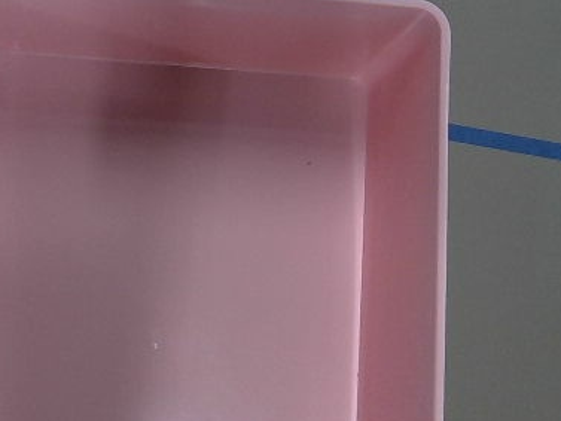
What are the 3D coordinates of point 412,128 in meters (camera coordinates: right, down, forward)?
(0.063, -0.039, 0.328)

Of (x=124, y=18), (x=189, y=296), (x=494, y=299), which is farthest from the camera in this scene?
(x=494, y=299)

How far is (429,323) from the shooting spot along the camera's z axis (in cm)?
30.1

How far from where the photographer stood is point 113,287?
37.1 cm

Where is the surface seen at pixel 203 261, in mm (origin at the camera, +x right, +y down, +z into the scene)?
(-42, 27, 378)

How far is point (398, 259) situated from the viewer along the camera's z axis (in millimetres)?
340

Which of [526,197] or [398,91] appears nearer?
[398,91]

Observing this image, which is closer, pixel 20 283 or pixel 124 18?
pixel 124 18

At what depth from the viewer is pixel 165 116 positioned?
14.92 inches

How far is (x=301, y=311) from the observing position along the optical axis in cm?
38.4

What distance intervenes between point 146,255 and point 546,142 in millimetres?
241

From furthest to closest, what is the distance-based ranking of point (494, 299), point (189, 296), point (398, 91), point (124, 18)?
1. point (494, 299)
2. point (189, 296)
3. point (398, 91)
4. point (124, 18)

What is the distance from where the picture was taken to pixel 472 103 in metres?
0.406

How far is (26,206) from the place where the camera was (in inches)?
14.46

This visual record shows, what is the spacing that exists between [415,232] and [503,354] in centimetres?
12.4

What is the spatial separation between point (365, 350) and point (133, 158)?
0.535ft

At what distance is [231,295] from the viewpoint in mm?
379

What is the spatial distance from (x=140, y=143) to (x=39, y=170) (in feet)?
0.185

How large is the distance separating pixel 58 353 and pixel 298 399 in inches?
5.11

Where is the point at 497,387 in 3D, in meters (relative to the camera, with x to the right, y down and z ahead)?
(0.121, 0.098, 0.399)

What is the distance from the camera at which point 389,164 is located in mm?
357

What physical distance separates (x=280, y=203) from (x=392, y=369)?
0.106m
